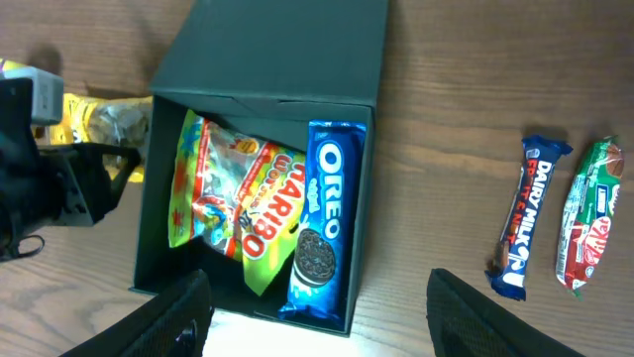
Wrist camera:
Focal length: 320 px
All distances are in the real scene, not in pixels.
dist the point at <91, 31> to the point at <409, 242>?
45.0 centimetres
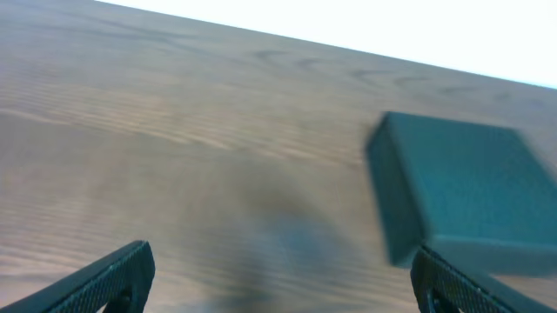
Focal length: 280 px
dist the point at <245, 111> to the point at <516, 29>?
60.7 centimetres
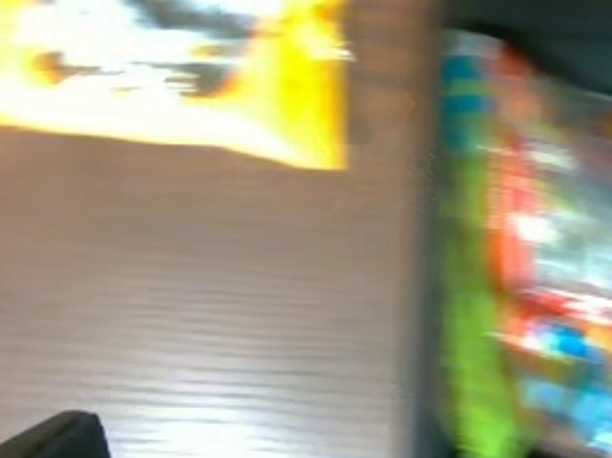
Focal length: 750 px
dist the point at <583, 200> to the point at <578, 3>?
5.9 centimetres
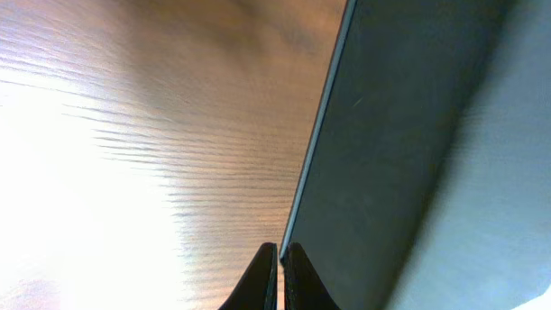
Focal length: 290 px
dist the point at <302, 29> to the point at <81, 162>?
12.5 centimetres
